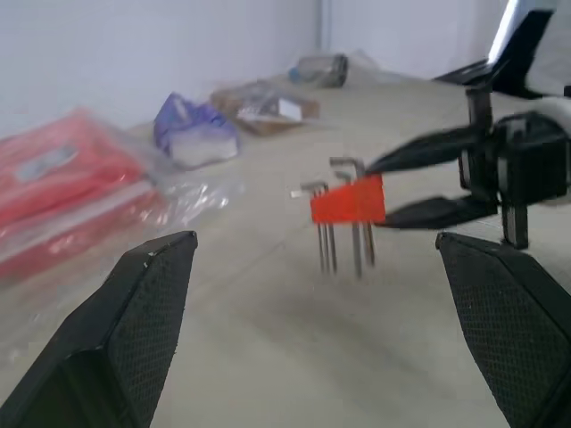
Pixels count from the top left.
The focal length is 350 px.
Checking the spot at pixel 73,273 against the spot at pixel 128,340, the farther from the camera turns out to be the spot at pixel 73,273.
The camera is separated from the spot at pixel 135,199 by 34.0 centimetres.
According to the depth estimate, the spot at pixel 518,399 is 6.7 centimetres from the camera.
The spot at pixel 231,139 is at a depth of 46.2 centimetres.
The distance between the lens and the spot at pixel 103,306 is 6.3 centimetres.
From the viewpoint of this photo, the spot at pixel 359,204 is 21.1 centimetres away.
